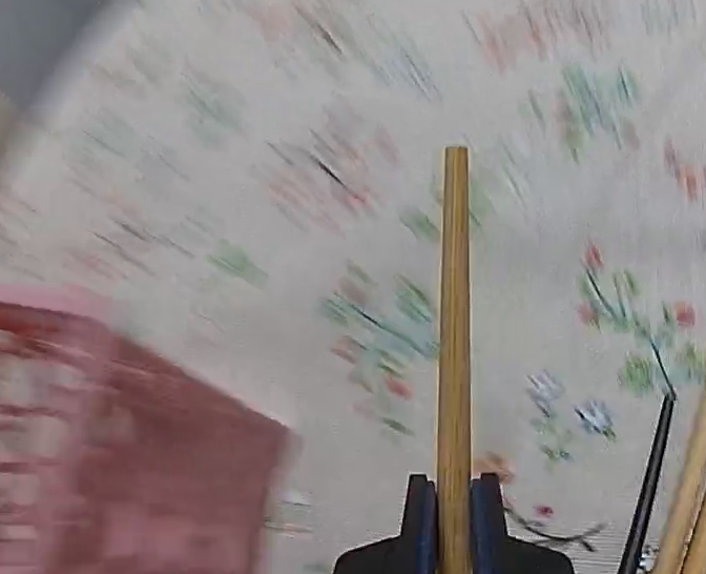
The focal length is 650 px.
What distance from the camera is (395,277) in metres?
0.218

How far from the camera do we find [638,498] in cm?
16.1

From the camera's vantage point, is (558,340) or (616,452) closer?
(616,452)

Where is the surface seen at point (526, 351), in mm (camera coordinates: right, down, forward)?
(53, 20, 192)

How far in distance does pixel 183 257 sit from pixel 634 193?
0.175 metres

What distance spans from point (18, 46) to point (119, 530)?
0.543 m

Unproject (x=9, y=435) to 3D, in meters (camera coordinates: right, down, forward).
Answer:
(-0.110, 0.044, 0.180)

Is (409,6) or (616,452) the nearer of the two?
(616,452)

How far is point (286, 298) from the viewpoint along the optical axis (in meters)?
0.232

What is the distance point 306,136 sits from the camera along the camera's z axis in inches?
10.16

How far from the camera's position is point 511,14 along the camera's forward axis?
0.246 meters

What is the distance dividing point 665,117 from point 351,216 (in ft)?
0.384

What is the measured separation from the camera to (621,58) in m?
0.218

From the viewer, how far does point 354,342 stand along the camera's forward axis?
0.708ft

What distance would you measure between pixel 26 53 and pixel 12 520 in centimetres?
50.1

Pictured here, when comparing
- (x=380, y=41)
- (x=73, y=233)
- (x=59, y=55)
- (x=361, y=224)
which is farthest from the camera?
(x=59, y=55)

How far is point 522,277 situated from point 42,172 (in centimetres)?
28.2

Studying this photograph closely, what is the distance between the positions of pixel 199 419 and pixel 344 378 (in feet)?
0.197

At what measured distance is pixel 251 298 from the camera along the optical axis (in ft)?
0.780

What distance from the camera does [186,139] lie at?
0.293 m

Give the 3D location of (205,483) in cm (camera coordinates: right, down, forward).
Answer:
(-4.2, 5.3, 17.1)

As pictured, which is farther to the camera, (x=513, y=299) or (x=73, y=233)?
(x=73, y=233)

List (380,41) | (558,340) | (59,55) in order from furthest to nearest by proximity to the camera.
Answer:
(59,55) → (380,41) → (558,340)
